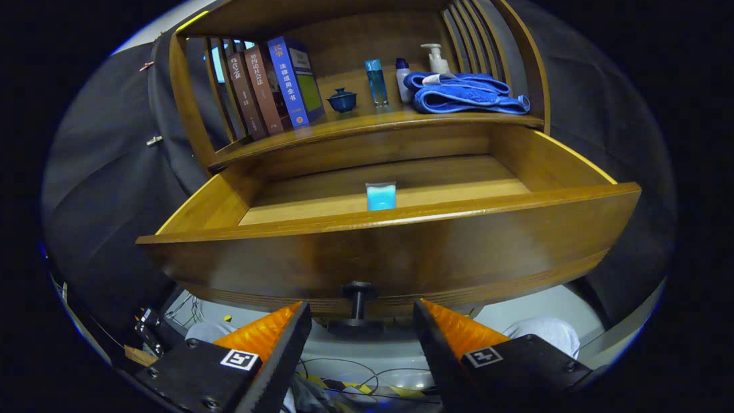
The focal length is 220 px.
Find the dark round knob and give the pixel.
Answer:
(358,298)

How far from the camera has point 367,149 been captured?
1.301 ft

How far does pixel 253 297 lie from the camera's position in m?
0.169

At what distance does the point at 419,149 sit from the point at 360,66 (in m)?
0.333

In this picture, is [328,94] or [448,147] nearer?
[448,147]

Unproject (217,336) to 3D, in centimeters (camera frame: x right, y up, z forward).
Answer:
(-27.8, -27.1, 26.2)

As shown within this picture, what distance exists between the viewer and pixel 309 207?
34.2 cm

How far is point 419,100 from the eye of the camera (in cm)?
26.9

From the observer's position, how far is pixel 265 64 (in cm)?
33.3

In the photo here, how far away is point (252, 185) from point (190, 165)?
0.919 metres

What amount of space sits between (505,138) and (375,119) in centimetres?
22.2

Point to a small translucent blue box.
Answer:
[380, 196]

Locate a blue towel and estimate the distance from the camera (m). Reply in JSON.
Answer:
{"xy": [464, 92], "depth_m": 0.249}

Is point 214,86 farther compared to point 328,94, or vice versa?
point 328,94

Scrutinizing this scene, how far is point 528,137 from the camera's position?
23.3 cm

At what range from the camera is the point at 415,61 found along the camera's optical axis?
17.50 inches

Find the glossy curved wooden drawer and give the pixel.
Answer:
(391, 250)

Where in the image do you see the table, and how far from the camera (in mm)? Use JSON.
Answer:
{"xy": [358, 125], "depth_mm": 272}

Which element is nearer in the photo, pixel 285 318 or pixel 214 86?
pixel 285 318

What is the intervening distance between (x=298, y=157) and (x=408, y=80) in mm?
261

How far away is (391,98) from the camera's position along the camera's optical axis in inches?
20.50

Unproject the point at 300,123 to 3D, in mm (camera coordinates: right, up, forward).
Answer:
(-143, 211, 433)
